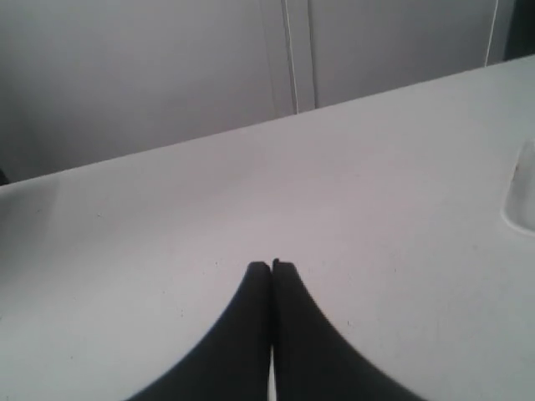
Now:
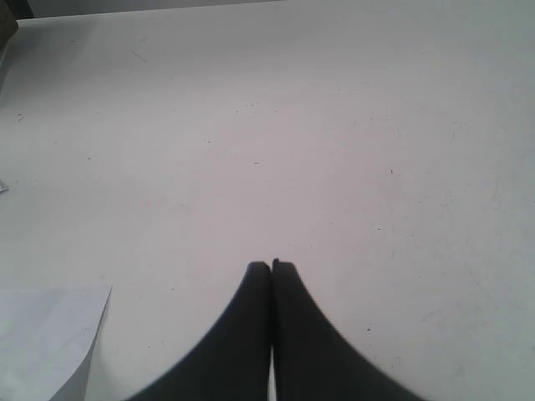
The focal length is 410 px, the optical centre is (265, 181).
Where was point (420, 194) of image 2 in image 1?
[379, 345]
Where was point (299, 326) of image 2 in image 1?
on the gripper
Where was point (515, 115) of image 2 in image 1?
[446, 238]
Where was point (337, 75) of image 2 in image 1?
[290, 213]
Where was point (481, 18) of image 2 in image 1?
[405, 127]
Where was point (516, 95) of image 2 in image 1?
[444, 214]
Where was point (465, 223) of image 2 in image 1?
[420, 373]
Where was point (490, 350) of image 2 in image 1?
out of view
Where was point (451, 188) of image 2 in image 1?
[404, 333]
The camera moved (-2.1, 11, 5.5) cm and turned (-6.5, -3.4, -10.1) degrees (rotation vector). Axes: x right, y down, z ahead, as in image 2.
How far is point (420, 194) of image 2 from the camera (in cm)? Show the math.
Same point in image 1: (379, 345)
Lens distortion: small
With the camera's turn undone = (379, 345) rotated by (6.5, 3.4, 10.1) degrees = (374, 314)
Shift in y = 314 − 194 = 120 px
Pixels from centre = 314 − 181 = 133 px
Depth = (focal length × move down − pixels from centre × move ahead) ÷ shift = (410 × 11 − 133 × 5.5) ÷ 120 = (4510 − 731.5) ÷ 120 = 3778.5 ÷ 120 = 31.5 cm
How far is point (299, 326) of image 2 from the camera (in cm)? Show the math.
Same point in image 1: it moves with the camera, so can't triangulate
Depth ≈ 8.2 cm
